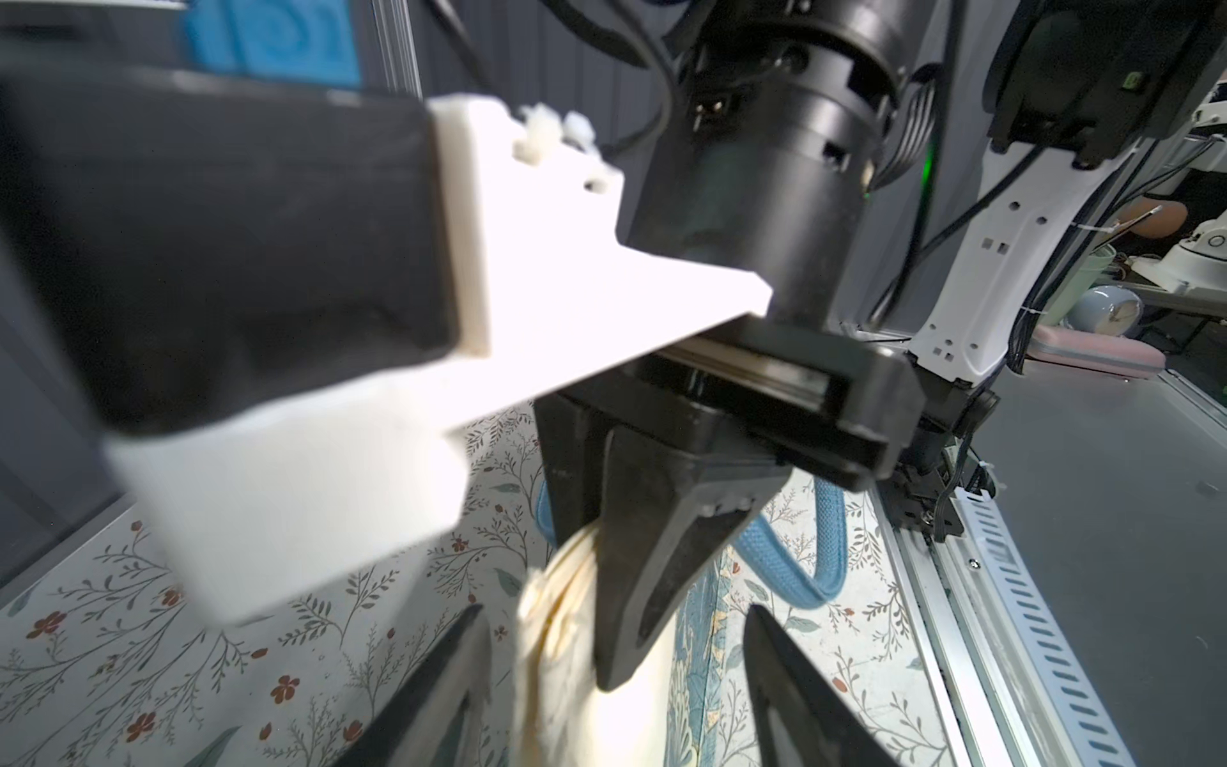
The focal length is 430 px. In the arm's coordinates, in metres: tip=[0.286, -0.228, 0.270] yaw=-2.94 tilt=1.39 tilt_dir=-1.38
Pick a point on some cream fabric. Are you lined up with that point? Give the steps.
Cream fabric: at (565, 664)
Going straight down, the gripper lands at: (613, 630)
Error right in the image ~ -0.010 m
Error up in the image ~ -0.005 m
Image right, in the arm's axes = (cos(yaw), sin(yaw)) = (cos(-2.94), sin(-2.94)) = (-0.980, -0.200)
Image up, in the arm's axes = (-sin(yaw), cos(yaw)) = (0.200, -0.980)
Move = error right * image right + error up * image up = -0.010 * (-0.980, -0.200) + (-0.005) * (0.200, -0.980) = (0.009, 0.007) m
Goal = tip + move = (0.286, -0.228) + (0.009, 0.007) = (0.295, -0.221) m
Length of the move = sqrt(0.009**2 + 0.007**2) = 0.011 m
Lined up (within 0.02 m)? 0.011 < 0.02, so yes
